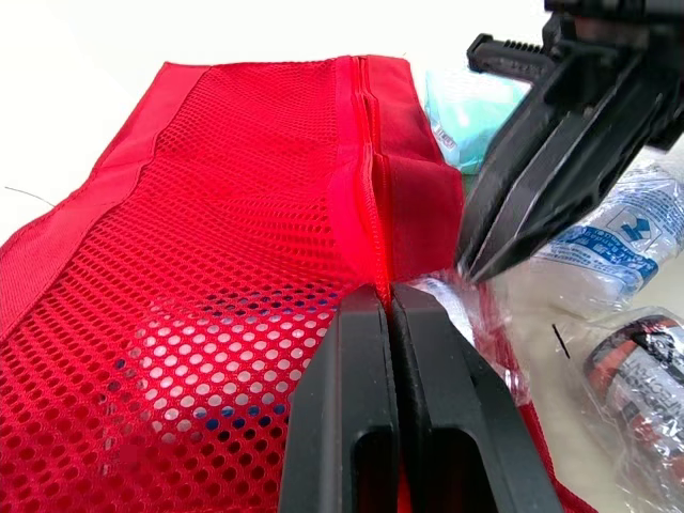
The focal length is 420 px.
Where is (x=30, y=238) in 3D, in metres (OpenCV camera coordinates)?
(-0.128, -0.009, 0.167)

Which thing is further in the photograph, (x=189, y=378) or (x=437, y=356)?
(x=189, y=378)

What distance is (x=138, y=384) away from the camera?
0.110 metres

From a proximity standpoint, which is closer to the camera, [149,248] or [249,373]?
[249,373]

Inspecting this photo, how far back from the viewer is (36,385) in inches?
4.34

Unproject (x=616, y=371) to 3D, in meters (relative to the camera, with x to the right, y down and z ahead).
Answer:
(0.083, 0.034, 0.127)

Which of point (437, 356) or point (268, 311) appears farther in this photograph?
point (268, 311)

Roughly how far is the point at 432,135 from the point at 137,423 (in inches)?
6.34

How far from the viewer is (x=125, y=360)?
115 millimetres

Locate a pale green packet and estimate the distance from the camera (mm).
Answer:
(462, 110), 190 mm

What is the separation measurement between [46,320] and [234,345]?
0.064 meters

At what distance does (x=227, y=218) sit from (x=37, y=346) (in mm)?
70

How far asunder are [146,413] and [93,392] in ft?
0.059

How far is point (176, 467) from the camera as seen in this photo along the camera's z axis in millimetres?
96

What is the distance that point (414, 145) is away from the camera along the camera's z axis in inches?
7.22

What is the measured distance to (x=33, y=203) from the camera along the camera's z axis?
184 mm

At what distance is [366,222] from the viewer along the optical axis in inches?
4.45

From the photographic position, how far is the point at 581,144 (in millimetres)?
106
